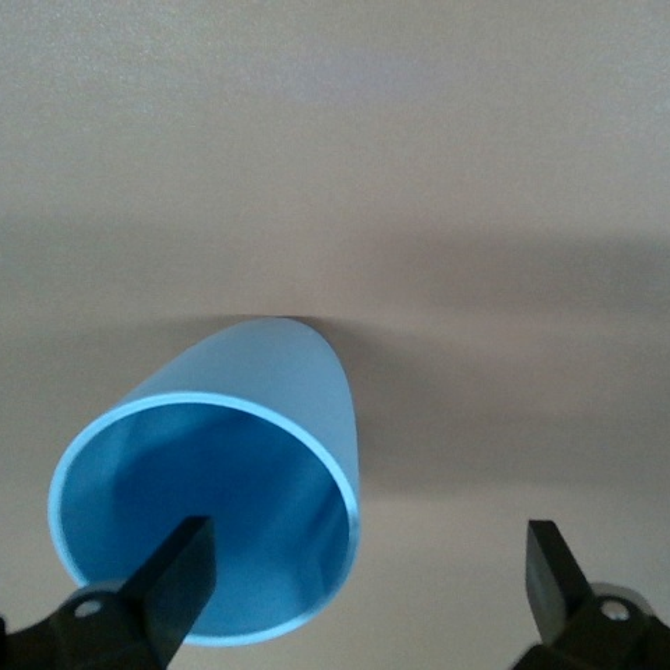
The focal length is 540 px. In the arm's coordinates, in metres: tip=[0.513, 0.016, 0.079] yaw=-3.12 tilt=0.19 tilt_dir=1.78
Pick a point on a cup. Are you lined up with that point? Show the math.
Cup: pixel (256, 369)
Going straight down, the gripper lands at: (378, 417)
Error right in the image ≈ -0.031 m
Error up in the image ≈ 0.055 m
Image right, in the arm's axes = (cos(yaw), sin(yaw)) = (cos(-3.12), sin(-3.12)) = (-1.000, -0.022)
Image up, in the arm's axes = (-sin(yaw), cos(yaw)) = (0.022, -1.000)
Move = error right * image right + error up * image up = -0.031 * (-1.000, -0.022) + 0.055 * (0.022, -1.000) = (0.032, -0.054) m
Goal = tip + move = (0.513, 0.016) + (0.032, -0.054) = (0.545, -0.038) m
Distance to move = sqrt(0.032^2 + (-0.054)^2) = 0.063 m
Lined up (within 0.02 m)? 0.063 >= 0.02, so no
